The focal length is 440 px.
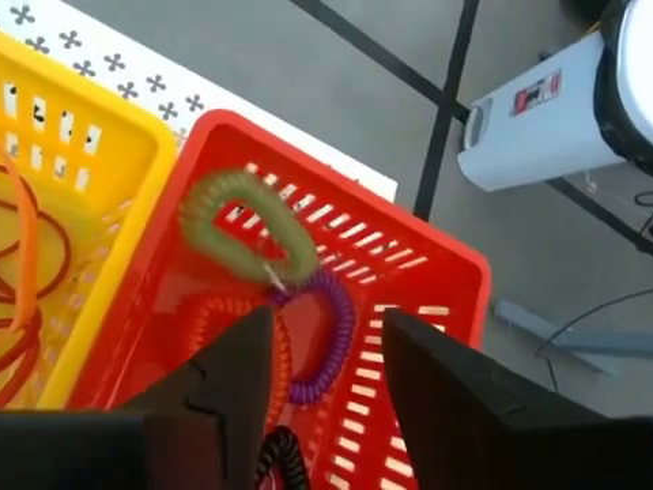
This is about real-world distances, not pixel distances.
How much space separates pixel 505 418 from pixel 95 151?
0.381 ft

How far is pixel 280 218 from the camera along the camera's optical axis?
0.144m

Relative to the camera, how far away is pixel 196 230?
136 mm

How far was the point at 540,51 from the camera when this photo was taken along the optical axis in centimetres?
199.7

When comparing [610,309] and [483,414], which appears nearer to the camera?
[483,414]

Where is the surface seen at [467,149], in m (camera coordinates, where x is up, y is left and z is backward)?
(0.346, -0.503, -1.626)

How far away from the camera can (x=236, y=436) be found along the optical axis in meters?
0.065

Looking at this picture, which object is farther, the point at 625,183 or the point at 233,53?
the point at 625,183

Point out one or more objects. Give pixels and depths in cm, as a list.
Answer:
- yellow bin (67, 110): 10.5 cm
- red bin (408, 294): 17.7 cm

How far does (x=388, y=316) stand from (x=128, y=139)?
0.261ft

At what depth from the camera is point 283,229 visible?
0.147 metres

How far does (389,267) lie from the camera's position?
174 millimetres

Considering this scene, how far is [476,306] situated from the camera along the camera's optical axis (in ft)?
0.503

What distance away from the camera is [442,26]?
1703 millimetres

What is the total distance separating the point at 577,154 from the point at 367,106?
0.637 meters

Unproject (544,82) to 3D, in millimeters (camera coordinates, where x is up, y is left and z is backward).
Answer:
(513, -685, -1436)

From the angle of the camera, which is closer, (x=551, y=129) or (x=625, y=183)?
(x=551, y=129)

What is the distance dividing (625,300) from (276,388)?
2304 mm
